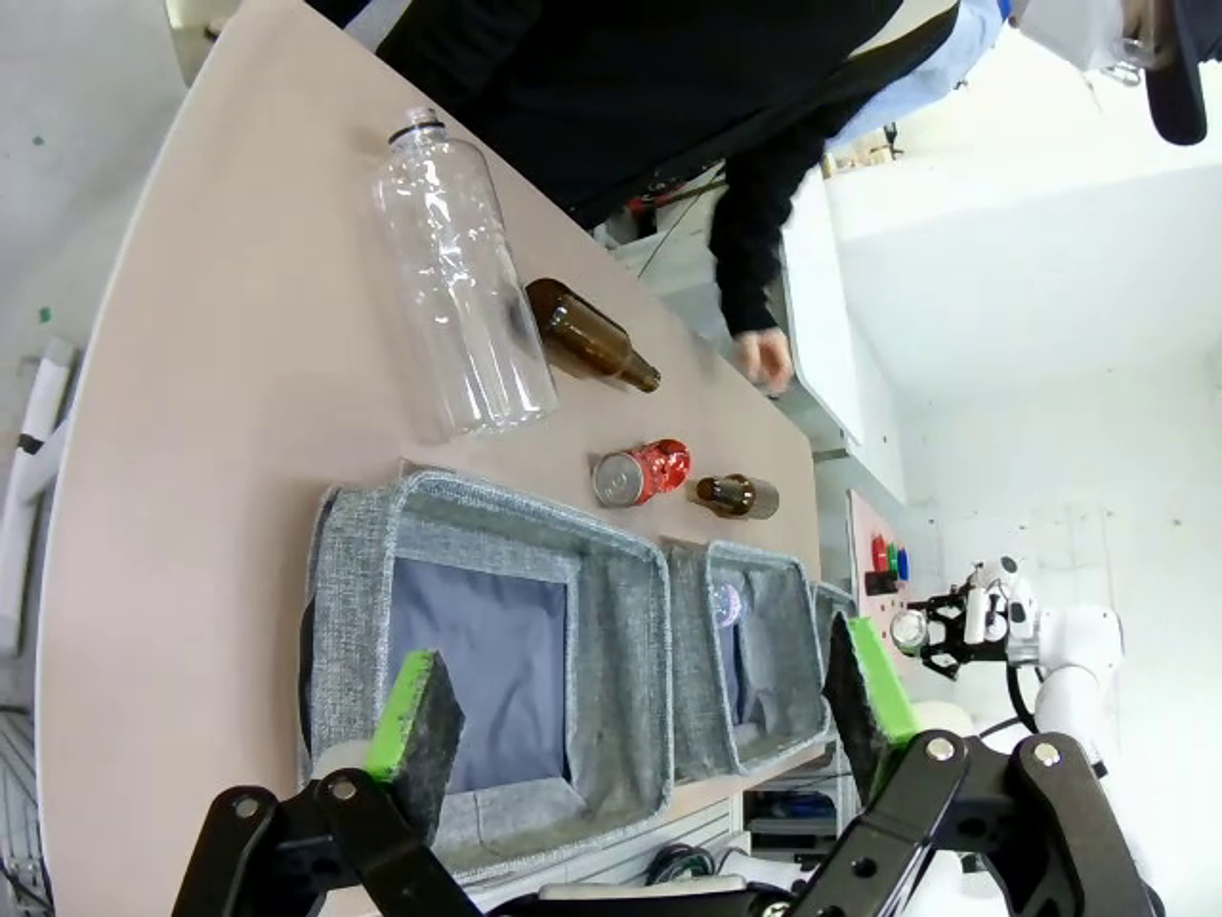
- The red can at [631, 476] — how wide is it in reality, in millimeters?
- About 45 mm.
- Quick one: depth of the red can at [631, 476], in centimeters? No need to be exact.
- 61 cm, roughly.
